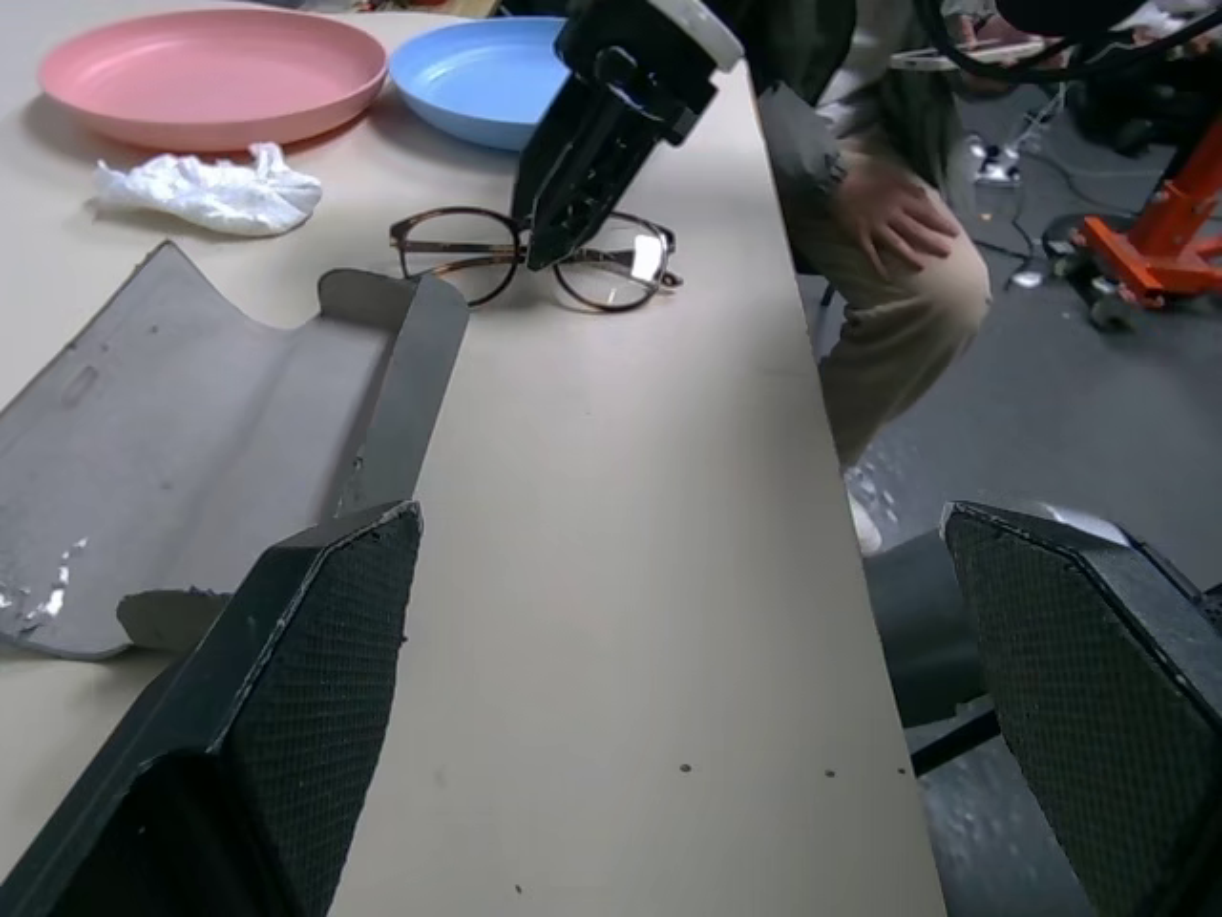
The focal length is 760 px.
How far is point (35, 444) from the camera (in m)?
0.23
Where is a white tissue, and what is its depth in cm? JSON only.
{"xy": [270, 199], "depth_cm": 36.3}
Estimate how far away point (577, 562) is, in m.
0.23
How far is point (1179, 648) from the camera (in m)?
0.06
